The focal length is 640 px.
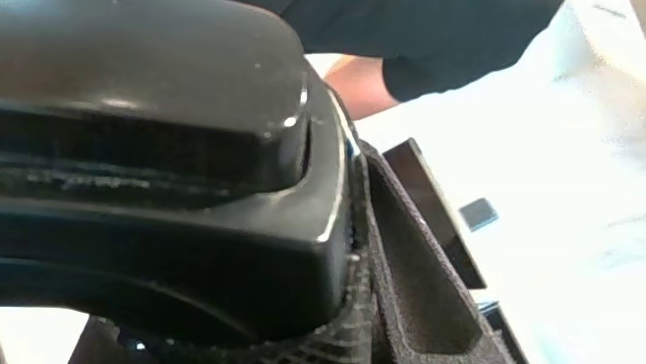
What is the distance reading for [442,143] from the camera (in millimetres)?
1652

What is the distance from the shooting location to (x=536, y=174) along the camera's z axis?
1379mm

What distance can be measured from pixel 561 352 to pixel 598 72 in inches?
31.13

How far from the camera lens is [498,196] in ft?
4.560

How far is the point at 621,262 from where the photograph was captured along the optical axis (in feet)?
3.563

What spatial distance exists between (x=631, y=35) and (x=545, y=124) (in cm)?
29.9

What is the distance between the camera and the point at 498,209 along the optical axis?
135.3 centimetres

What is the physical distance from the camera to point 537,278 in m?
1.145

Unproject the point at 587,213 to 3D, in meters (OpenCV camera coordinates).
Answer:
(0.460, 0.056, 1.211)

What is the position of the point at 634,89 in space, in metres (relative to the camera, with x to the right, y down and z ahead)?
(0.638, -0.194, 1.434)

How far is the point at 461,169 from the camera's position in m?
1.537

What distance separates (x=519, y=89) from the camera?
5.331 ft

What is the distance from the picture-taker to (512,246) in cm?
124.6

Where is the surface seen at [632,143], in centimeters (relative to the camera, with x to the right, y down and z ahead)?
(57.5, -7.4, 130.2)
